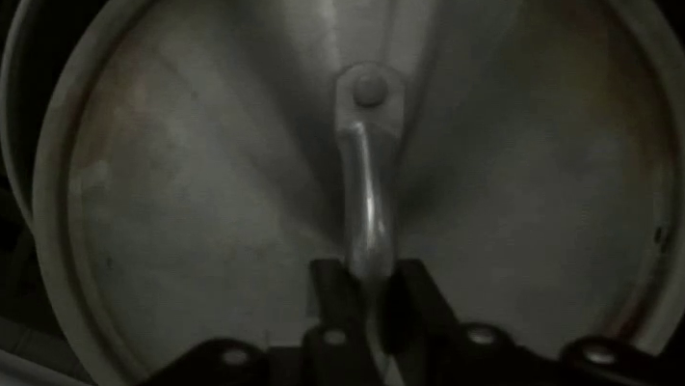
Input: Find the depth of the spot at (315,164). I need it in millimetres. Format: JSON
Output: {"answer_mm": 188}
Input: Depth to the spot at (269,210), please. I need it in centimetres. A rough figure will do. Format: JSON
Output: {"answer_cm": 19}
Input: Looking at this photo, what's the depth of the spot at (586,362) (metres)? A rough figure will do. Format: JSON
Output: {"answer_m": 0.12}
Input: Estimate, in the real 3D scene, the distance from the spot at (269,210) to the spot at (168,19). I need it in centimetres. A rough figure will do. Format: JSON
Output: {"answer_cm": 6}
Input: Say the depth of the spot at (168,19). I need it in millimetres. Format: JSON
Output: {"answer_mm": 188}
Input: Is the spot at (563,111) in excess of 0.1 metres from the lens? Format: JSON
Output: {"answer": true}
